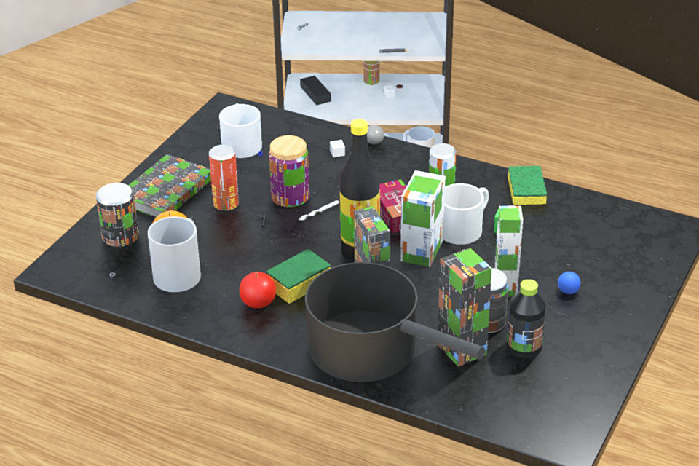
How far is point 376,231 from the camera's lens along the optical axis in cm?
259.5

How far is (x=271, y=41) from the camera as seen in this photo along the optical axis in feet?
17.59

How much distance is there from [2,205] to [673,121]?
226.0 centimetres

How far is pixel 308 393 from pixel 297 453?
222 millimetres

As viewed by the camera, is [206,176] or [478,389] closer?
[478,389]

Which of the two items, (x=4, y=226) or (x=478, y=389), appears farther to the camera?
(x=4, y=226)

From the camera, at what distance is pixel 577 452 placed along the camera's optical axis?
2384 mm

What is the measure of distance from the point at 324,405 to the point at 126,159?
1355mm

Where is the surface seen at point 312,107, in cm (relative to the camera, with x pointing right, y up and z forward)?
(-11.7, 39.8, 452.4)

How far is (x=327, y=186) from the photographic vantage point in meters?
3.01

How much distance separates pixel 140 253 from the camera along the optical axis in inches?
111.56

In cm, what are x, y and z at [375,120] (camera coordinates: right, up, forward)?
(8.1, 35.2, 446.1)

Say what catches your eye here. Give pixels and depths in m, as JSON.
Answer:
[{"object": "sponge", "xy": [297, 274], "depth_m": 2.707}, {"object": "block", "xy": [337, 148], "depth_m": 3.084}]

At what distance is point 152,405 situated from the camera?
3.81 metres

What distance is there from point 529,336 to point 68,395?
1.71 meters

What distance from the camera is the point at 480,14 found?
5.51 m

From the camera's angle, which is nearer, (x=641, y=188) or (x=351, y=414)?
(x=351, y=414)

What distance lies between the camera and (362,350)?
2.48 metres
